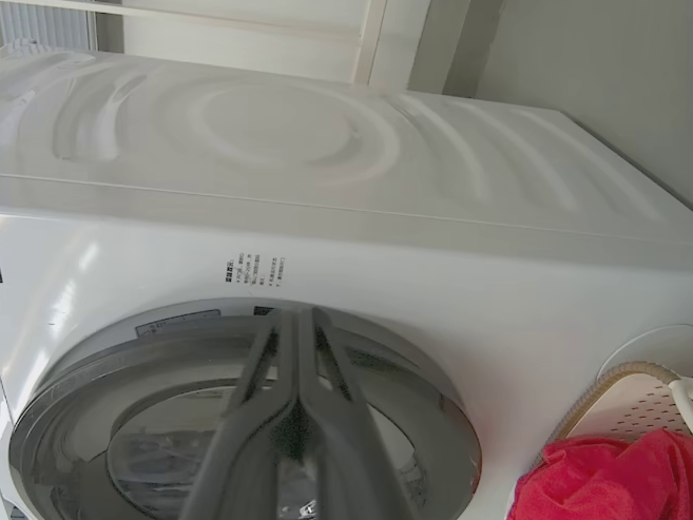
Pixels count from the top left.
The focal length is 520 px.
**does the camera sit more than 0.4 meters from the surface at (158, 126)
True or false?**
true

